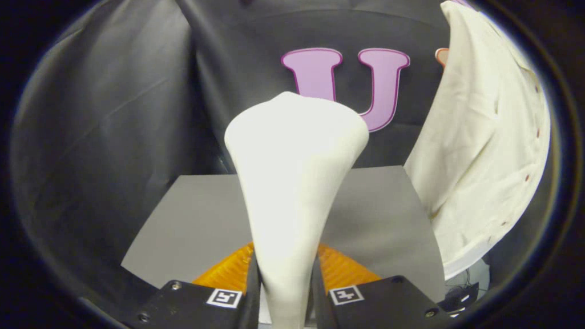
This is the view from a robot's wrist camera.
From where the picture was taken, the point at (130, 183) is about 331 millimeters away.
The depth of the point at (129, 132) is 307 millimeters.
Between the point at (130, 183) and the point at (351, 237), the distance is 497 millimeters.
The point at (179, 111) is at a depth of 396 millimeters.
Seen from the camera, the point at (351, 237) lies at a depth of 232 millimeters.
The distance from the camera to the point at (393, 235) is 227 millimeters.
